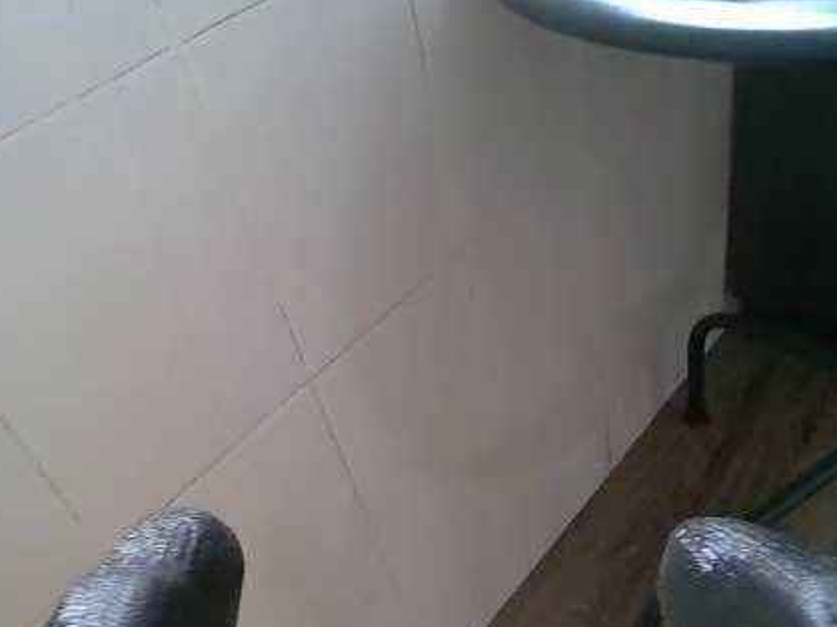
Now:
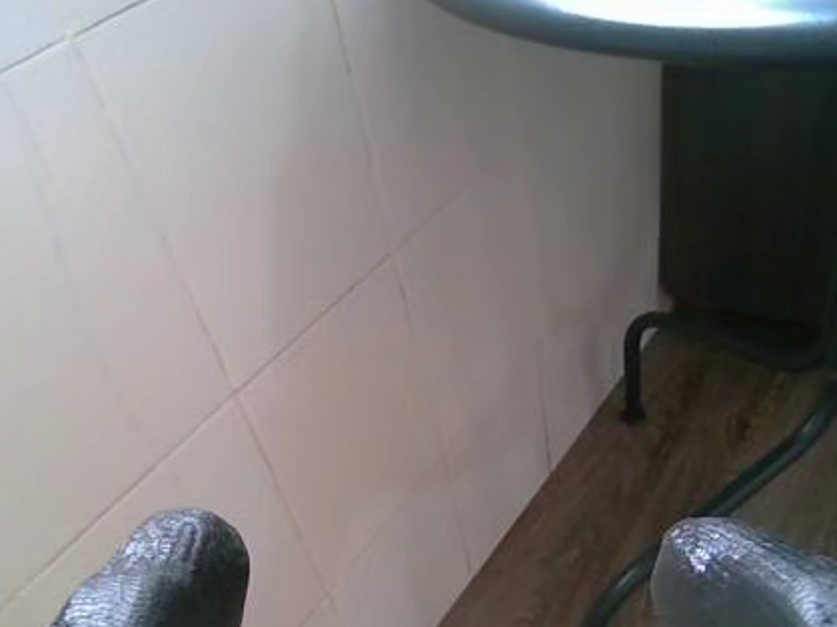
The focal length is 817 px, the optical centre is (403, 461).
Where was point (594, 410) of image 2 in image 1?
[656, 410]
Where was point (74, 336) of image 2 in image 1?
[169, 320]
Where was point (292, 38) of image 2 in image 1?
[375, 44]
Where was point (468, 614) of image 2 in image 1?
[526, 605]
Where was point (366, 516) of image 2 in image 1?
[430, 503]
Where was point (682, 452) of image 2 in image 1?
[745, 453]
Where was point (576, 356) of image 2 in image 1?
[639, 355]
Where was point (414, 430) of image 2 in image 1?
[478, 422]
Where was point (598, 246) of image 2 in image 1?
[664, 247]
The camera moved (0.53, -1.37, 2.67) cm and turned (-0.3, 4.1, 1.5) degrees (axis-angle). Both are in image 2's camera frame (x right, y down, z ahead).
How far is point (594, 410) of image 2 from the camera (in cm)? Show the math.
In image 1: (656, 410)
Lens distortion: small
With the camera's turn undone = (656, 410) rotated by (0.3, -4.1, -1.5) degrees = (592, 401)
Disparity in y = 401 - 410 = -9 px, too small to triangulate
Depth by eye ≈ 113.1 cm
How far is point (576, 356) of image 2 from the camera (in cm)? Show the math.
In image 1: (639, 355)
Lens distortion: small
With the camera's turn undone = (639, 355) rotated by (0.3, -4.1, -1.5) degrees = (574, 347)
Disparity in y = 347 - 356 = -9 px, too small to triangulate
Depth by eye ≈ 101.5 cm
